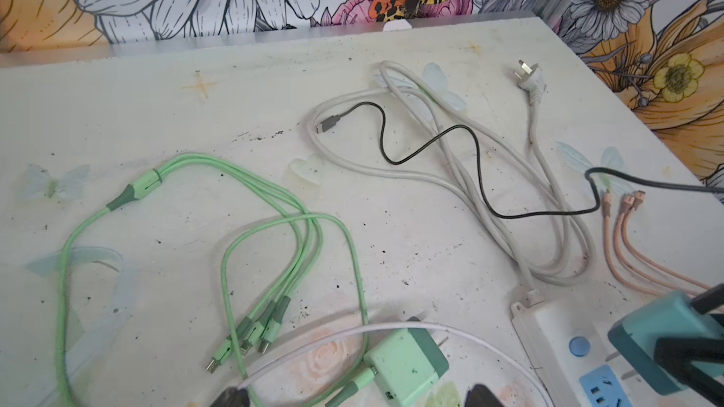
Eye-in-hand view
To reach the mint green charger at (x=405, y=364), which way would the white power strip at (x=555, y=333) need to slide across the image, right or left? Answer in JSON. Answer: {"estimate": "left"}
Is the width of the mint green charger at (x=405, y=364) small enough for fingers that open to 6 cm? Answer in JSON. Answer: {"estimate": true}
